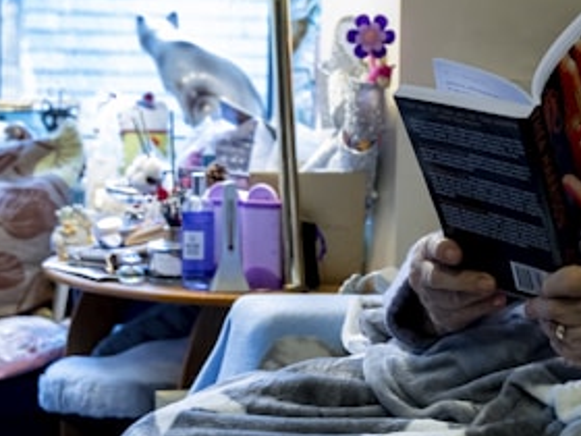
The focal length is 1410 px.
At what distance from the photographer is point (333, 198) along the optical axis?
233cm

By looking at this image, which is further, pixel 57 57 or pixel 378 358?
pixel 57 57

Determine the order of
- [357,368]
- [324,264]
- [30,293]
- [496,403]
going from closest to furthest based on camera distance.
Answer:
1. [496,403]
2. [357,368]
3. [324,264]
4. [30,293]

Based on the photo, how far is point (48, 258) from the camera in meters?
2.85

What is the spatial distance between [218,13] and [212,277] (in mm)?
1166

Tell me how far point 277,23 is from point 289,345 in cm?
58

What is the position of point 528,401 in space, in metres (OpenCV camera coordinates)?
(0.23, 0.18, 1.36)

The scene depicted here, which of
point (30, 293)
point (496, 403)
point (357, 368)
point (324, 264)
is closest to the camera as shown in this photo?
point (496, 403)

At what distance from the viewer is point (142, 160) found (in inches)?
107

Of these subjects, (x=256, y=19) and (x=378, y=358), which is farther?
(x=256, y=19)

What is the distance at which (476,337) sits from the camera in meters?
1.48

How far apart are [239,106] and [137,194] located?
30 cm

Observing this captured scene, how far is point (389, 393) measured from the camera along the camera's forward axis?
147 cm

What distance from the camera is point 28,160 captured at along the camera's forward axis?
9.78 feet

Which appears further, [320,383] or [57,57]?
[57,57]

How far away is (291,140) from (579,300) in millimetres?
961

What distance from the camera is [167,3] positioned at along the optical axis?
129 inches

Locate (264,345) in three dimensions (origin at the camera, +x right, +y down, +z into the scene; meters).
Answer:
(-0.03, 0.16, 1.79)

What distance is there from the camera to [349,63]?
2.38 m

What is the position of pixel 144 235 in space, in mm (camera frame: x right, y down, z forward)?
(-256, 31, 2509)

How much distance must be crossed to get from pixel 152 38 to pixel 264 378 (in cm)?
146

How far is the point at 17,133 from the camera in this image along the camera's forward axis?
3.09 metres

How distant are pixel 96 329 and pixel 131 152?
0.53m
